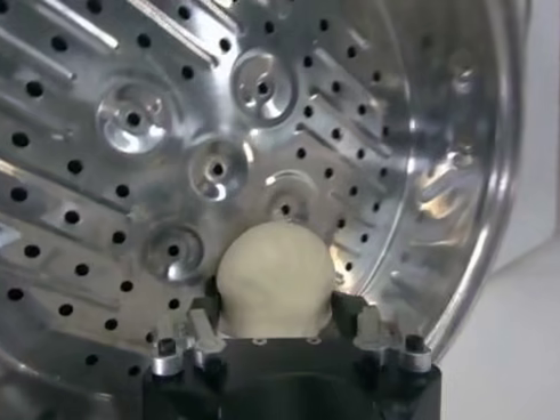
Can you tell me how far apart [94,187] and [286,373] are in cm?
12.7

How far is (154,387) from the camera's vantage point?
0.134 m

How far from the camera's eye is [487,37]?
19.4 cm

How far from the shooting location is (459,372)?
17.88 inches

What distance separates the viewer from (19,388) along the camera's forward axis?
0.177 m

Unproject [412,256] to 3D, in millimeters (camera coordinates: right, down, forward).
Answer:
(89, 31, 259)

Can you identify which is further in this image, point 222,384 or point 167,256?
point 167,256

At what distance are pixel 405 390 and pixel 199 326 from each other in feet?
0.298

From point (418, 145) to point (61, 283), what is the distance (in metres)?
0.236

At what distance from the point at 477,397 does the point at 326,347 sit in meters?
0.364

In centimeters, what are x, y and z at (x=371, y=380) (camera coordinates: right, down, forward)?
(3.5, 6.6, 14.5)

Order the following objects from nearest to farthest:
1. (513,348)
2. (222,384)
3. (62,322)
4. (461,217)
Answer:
1. (222,384)
2. (62,322)
3. (461,217)
4. (513,348)

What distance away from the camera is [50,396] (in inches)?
7.21

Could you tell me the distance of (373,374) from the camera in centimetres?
14.7

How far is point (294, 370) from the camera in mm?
141

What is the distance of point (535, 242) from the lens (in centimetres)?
63.6

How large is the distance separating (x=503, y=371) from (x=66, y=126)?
0.509 m

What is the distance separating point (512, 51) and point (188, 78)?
0.533ft

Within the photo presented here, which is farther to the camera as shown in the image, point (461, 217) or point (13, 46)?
point (461, 217)

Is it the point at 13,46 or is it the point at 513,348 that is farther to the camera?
the point at 513,348

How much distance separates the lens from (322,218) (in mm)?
249

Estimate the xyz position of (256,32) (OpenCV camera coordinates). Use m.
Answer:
(-0.013, -0.095, 0.202)

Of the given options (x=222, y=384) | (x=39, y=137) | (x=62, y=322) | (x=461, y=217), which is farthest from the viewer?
(x=461, y=217)
